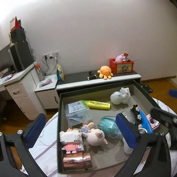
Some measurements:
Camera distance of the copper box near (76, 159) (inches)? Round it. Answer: About 4 inches.
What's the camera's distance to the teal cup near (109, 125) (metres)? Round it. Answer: About 0.17 metres.
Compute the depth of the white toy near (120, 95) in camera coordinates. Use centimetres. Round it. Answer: About 25 centimetres.
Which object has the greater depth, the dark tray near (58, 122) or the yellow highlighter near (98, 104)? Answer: The yellow highlighter.
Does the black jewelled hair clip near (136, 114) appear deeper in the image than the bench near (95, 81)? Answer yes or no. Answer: No.
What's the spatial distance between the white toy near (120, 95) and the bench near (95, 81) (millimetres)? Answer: About 749 millimetres.
